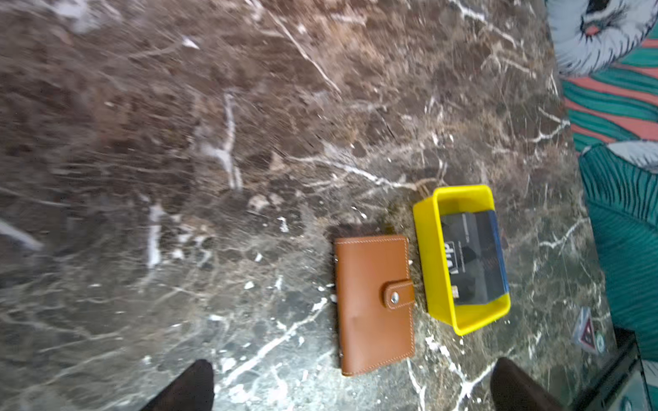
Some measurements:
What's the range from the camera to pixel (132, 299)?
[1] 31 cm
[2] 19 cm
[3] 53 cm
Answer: 2
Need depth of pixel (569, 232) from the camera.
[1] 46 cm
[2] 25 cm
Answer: 1
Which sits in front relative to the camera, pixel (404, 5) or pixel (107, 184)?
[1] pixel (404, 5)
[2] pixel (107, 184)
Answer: 2
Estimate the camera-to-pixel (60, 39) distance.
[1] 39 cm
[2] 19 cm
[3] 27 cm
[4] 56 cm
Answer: 2
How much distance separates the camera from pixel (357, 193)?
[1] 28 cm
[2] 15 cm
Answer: 1
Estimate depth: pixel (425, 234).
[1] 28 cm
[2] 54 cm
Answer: 1
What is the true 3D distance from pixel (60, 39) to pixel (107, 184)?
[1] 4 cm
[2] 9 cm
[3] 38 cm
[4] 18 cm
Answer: 2
